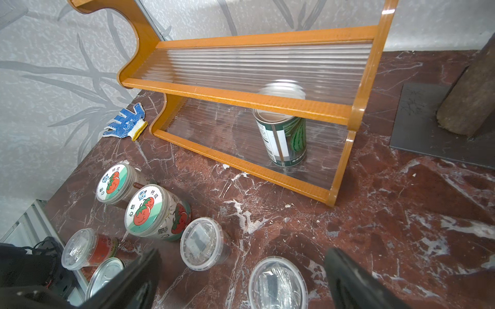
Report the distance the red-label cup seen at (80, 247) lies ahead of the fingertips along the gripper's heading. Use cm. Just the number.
16.5
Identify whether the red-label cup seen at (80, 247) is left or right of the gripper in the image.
left
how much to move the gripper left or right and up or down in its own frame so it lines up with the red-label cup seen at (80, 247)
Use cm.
left: 32.0 and down: 21.5
